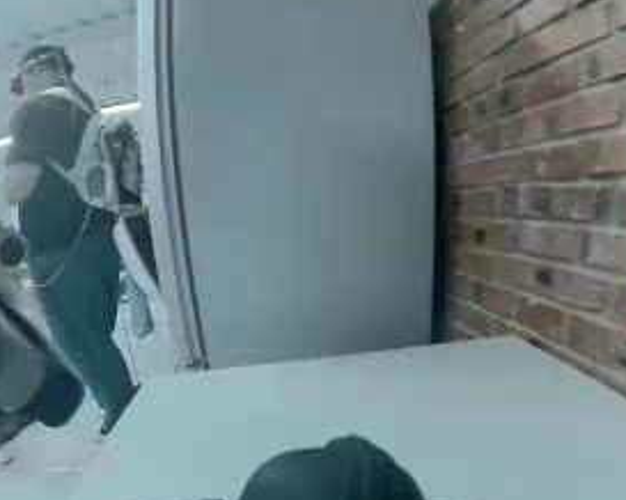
What's the camera's distance to the spot at pixel 127,53, in millimetres?
approx. 3108 mm
Need depth of the spot at pixel 182,283 from the camera. Answer in millimetres.
approx. 636 mm
Does the spot at pixel 611,464 appear closer to the camera than the spot at pixel 214,205 in this picture? Return a boolean.
true
In this photo, does the spot at pixel 207,92 lie less than 400 mm from the point the shot was taken from? Return a boolean.
false
I want to know how far the spot at pixel 484,262 is from the camera. Answer in millimetres.
approx. 631 mm
how far between the spot at pixel 484,262 and the spot at pixel 207,92
Answer in millimetres.
approx. 601 mm
The spot at pixel 248,108: less than 1000 mm from camera? Return a boolean.
true
